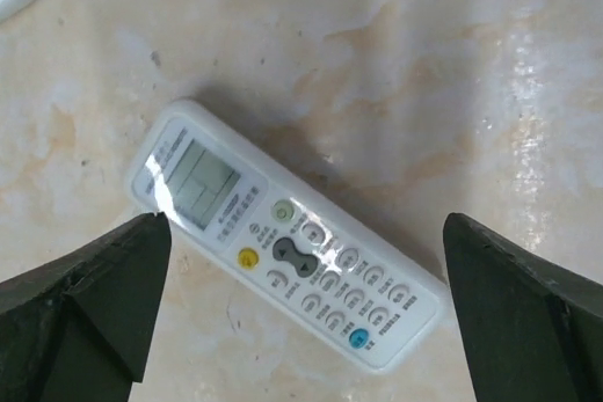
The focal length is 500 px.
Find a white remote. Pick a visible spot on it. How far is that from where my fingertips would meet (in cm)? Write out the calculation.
Where the fingertips would meet: pixel (302, 223), depth ≈ 14.9 cm
White remote: pixel (266, 226), depth ≈ 18.9 cm
Ahead = object depth − fingertip depth = 18.9 − 14.9 = 4.0 cm
Right of the fingertips ≈ -1.5 cm
Down from the fingertips ≈ 0.7 cm
Total distance = √(ahead² + right² + down²) = √(4.0² + (-1.5)² + 0.7²) = 4.3 cm
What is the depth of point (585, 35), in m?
0.174
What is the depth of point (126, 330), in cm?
11.5
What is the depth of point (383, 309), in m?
0.189
